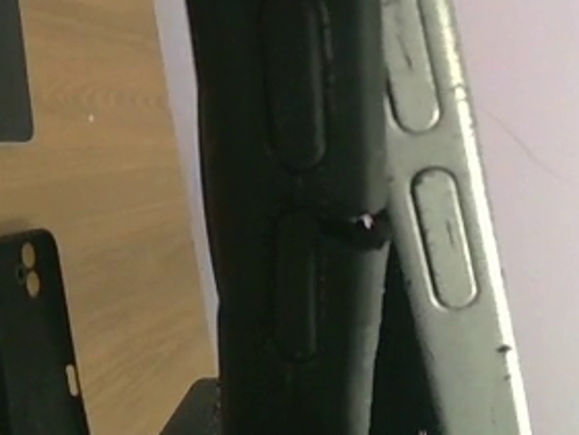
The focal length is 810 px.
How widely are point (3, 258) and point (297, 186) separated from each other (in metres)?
0.444

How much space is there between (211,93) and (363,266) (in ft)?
0.048

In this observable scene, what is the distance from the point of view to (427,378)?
6.3 centimetres

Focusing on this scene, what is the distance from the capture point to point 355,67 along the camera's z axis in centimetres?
4.7

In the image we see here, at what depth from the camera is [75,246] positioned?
554 millimetres

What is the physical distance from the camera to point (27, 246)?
0.496 metres

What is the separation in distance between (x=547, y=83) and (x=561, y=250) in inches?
5.99

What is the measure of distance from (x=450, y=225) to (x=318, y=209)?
1.2 centimetres

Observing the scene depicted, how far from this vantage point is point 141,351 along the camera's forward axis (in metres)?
0.631

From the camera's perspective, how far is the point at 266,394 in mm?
58

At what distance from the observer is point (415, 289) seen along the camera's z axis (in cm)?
6.1

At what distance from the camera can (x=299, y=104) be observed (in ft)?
0.157

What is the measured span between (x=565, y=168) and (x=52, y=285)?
1.522 ft

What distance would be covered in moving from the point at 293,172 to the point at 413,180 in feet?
0.037

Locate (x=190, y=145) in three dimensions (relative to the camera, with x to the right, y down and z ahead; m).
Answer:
(-0.096, -0.071, 0.786)

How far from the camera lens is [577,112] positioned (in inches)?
28.45

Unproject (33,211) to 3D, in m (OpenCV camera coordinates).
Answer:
(-0.161, -0.004, 0.511)

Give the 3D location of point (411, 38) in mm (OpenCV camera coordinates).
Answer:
(8, -12, 54)
